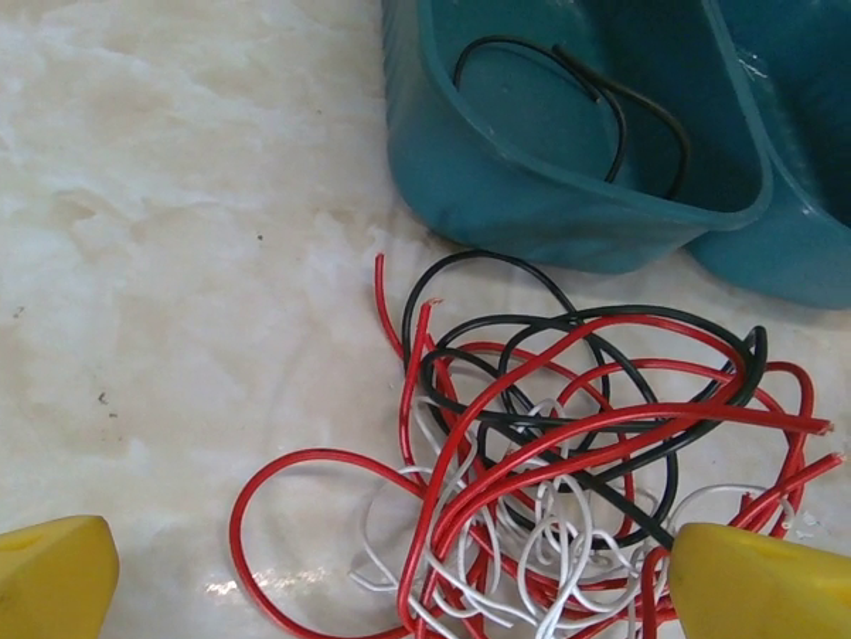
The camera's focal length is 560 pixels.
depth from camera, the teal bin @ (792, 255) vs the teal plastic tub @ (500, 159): farther
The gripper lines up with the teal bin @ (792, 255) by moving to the right.
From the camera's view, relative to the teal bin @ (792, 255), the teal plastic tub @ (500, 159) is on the left.
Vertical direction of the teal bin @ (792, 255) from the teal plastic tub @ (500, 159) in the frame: down
